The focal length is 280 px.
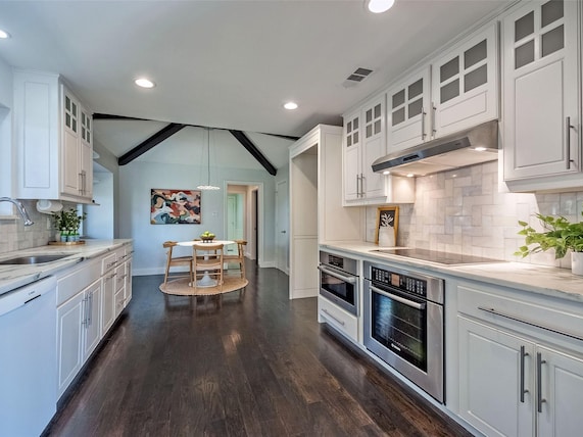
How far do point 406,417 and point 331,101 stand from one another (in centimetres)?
276

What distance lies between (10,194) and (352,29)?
2.92 m

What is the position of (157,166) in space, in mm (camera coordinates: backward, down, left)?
(-5937, -1091, 2834)

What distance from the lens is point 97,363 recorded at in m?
2.25

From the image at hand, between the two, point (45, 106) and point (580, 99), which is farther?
point (45, 106)

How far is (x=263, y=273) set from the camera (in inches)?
241

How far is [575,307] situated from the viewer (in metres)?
1.12

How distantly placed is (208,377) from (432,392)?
152cm

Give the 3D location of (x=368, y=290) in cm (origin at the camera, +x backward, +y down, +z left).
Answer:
(-238, 60, -63)

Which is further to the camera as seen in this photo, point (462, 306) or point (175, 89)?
point (175, 89)

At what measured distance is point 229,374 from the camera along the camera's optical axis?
2.15 meters

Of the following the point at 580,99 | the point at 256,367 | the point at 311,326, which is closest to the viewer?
the point at 580,99

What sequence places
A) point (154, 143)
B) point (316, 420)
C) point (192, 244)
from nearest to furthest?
point (316, 420) < point (192, 244) < point (154, 143)

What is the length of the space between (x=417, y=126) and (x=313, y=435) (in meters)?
2.19

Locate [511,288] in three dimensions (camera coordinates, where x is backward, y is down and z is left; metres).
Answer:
(-1.34, 0.32, -1.02)

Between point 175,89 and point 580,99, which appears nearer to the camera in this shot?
point 580,99

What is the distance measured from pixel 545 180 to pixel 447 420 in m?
1.44

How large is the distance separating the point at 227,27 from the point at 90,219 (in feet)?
15.1

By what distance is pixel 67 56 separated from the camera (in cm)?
212

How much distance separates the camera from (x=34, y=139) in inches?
93.7

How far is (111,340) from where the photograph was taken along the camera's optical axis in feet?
8.82

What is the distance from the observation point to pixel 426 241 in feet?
8.64

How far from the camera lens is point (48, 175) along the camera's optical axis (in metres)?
2.42
